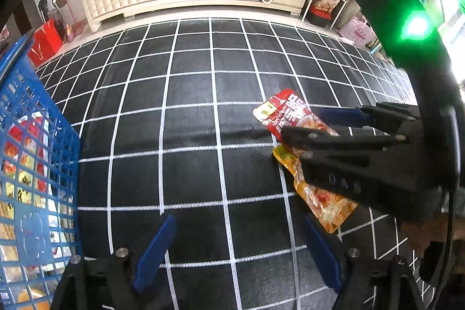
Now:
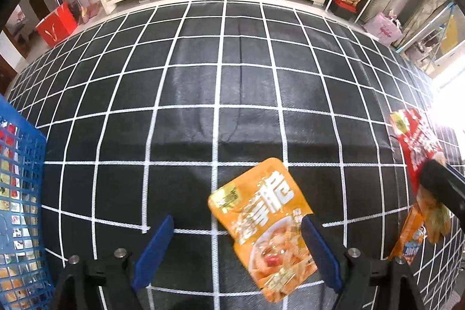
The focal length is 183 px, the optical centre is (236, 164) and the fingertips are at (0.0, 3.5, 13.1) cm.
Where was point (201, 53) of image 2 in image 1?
[195, 63]
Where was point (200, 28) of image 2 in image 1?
[191, 42]
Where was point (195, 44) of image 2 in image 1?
[189, 56]
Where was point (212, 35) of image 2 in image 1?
[203, 48]
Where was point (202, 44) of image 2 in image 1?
[196, 56]
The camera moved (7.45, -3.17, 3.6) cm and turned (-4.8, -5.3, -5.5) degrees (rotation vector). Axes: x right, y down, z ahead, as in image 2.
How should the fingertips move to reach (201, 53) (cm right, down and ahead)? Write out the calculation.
Match in image 1: (195, 63)
Lens distortion: too large to triangulate
Depth ≈ 15.2 cm
Right of the camera ≈ -3.5 cm
Down from the camera ≈ -10.9 cm
Offset = (right, down, depth) − fingertips = (-3.5, -10.9, 15.2) − (0.0, 3.5, 13.1) = (-3.5, -14.4, 2.1) cm
Between the fingers? no
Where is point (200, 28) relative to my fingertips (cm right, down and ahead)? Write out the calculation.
Match in image 1: (191, 42)
Lens distortion: too large to triangulate
Depth ≈ 16.3 cm
Right of the camera ≈ -4.2 cm
Down from the camera ≈ -15.6 cm
Offset = (right, down, depth) − fingertips = (-4.2, -15.6, 16.3) − (0.0, 3.5, 13.1) = (-4.2, -19.1, 3.2) cm
Between the fingers? no
